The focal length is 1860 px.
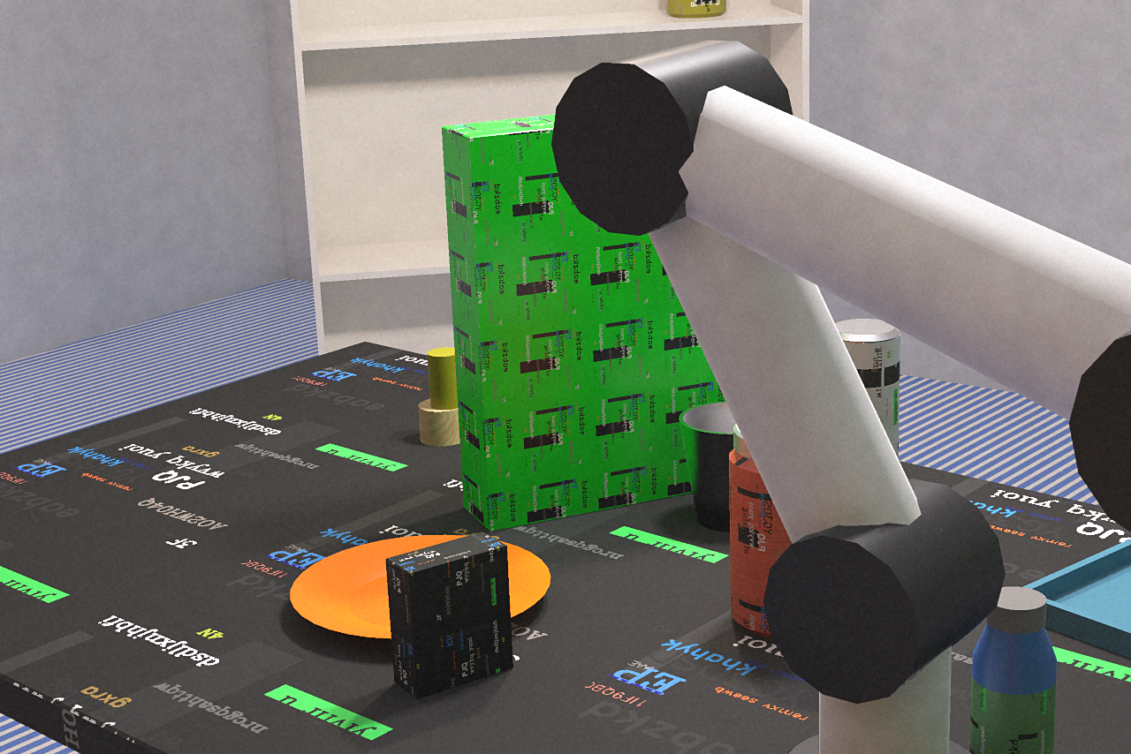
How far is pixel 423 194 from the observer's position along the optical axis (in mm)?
2747

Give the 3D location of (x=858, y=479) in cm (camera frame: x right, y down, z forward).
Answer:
(13.8, 4.8, 87.6)

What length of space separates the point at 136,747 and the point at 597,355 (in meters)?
0.458

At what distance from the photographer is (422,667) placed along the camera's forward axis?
1.105m

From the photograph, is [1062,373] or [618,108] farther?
[618,108]

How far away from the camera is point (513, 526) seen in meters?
1.370

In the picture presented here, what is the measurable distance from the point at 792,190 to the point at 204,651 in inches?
22.27

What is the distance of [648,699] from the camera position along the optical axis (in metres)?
1.097

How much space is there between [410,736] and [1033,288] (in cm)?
50.9

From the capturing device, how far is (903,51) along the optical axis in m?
4.012

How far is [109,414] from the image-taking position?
416.2 centimetres

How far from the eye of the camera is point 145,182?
4.877m

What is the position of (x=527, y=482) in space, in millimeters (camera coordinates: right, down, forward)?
(-28, 78, 1366)

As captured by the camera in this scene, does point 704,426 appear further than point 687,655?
Yes

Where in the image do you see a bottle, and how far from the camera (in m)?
(1013, 678), 0.944 m

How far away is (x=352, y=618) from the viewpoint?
1.208 metres

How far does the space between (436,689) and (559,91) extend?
1731mm
